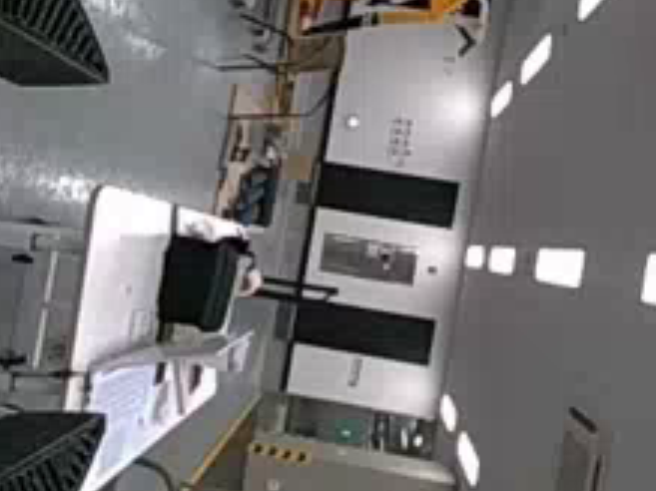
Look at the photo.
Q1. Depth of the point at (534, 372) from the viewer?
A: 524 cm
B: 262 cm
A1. A

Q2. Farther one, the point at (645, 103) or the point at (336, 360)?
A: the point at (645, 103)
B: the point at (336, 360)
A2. B

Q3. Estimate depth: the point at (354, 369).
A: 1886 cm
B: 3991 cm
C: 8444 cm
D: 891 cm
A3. D

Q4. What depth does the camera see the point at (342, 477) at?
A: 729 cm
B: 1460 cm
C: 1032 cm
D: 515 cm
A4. A

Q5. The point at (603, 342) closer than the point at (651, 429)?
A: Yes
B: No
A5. B

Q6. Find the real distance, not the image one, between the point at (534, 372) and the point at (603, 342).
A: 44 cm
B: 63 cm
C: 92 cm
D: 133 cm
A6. D

